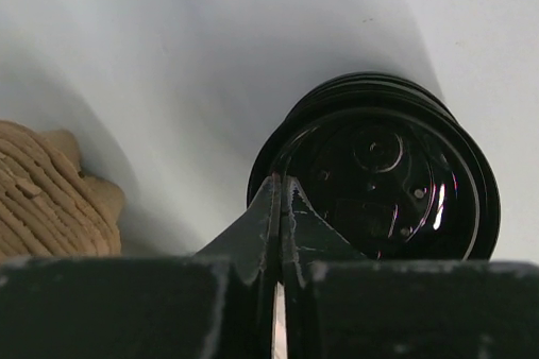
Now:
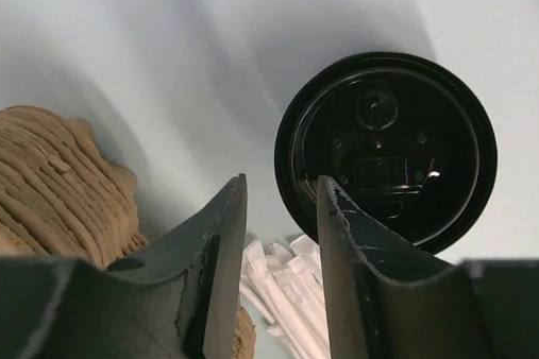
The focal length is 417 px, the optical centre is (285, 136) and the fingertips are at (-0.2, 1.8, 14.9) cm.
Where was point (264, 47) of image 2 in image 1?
[252, 62]
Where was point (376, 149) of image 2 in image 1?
[368, 191]
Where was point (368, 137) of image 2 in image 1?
[360, 178]
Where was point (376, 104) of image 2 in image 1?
[376, 145]
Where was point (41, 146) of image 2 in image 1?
[9, 167]
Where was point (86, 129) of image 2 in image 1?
[67, 143]
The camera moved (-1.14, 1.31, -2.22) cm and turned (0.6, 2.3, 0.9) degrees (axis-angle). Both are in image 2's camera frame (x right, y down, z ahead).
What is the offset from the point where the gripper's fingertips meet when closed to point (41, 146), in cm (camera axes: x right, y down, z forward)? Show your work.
Same point in image 1: (9, 167)
Lens distortion: small
Corrected for the turn = (9, 167) rotated by (-0.6, -2.3, -0.9) degrees = (-15, 177)
Parallax in x = -15 - 41 = -56 px
Pixels from centre = -15 - 285 = -300 px
Depth = (focal length · move right - pixels from centre · move ahead) / parallax = (417 · (-1.14) - (-300) · (-2.22)) / (-56) = (-475.38 - 666) / (-56) = -1141.38 / (-56) = 20.4 cm
Right of the camera = (x - centre x) · depth / focal length = (41 - 285) · 20.4 / 417 = -11.9 cm
Down from the camera = (y - centre y) · depth / focal length = (146 - 136) · 20.4 / 417 = 0.5 cm
Offset = (right, down, depth) - fingertips = (-11.9, 0.5, 20.4) - (-0.2, 1.8, 14.9) = (-11.7, -1.3, 5.5) cm
Between the fingers? no
